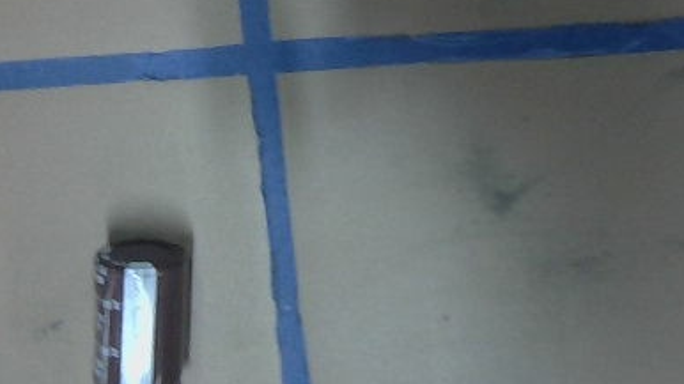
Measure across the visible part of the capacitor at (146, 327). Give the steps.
True size ≈ 3.0 cm
Opposite edges: (96, 327), (188, 327)
Apparent size = 188 − 96 = 92 px
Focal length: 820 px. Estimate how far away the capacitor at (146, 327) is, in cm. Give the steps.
Depth = focal length × true size ÷ apparent size = 820 × 3.0 ÷ 92 = 26.7 cm
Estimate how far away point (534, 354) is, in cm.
30.1
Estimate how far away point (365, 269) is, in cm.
29.4
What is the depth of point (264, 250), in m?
0.292
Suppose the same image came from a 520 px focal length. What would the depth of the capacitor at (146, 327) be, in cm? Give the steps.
Depth = focal length × true size ÷ apparent size = 520 × 3.0 ÷ 92 = 17.0 cm
